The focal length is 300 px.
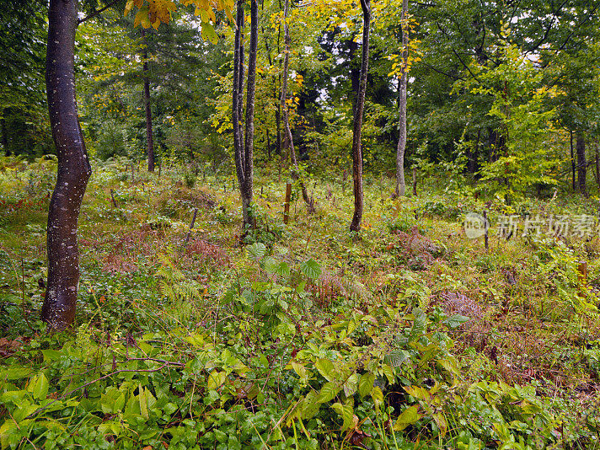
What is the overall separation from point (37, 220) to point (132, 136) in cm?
1571

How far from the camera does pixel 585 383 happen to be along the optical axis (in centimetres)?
273

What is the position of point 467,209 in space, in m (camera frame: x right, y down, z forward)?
(3.97, -0.37, 6.93)

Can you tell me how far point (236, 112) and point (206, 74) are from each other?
11187 millimetres

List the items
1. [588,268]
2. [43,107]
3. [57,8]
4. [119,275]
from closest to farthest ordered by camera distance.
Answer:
[57,8], [119,275], [588,268], [43,107]

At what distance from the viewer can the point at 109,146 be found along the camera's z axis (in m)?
18.1

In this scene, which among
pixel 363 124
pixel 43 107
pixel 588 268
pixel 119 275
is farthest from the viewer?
pixel 363 124

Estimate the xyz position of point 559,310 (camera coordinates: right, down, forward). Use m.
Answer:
(3.52, 1.16, 3.91)

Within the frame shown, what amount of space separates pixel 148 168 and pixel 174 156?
1.95m

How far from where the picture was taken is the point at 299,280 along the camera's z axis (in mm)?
3729

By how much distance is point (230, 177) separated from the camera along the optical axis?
30.3ft

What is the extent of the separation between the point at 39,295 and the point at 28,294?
0.63ft

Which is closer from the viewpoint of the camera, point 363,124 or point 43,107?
point 43,107

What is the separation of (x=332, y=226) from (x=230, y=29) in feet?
16.3

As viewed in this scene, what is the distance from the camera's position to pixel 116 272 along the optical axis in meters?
3.81

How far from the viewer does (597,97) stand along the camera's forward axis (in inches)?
390

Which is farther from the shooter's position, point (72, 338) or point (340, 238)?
point (340, 238)

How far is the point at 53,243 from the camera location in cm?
256

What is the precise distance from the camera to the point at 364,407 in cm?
201

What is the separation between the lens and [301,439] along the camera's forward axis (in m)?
1.82

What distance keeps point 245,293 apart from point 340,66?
18.3 meters

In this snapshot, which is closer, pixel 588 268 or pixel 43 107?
pixel 588 268

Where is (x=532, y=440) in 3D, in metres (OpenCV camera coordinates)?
(1.52, 1.41, 1.89)
